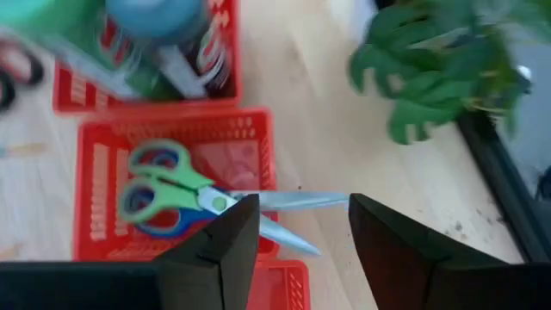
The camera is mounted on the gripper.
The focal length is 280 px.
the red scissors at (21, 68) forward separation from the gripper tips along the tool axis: 19 cm
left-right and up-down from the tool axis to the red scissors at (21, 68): 27 cm left; 4 cm up
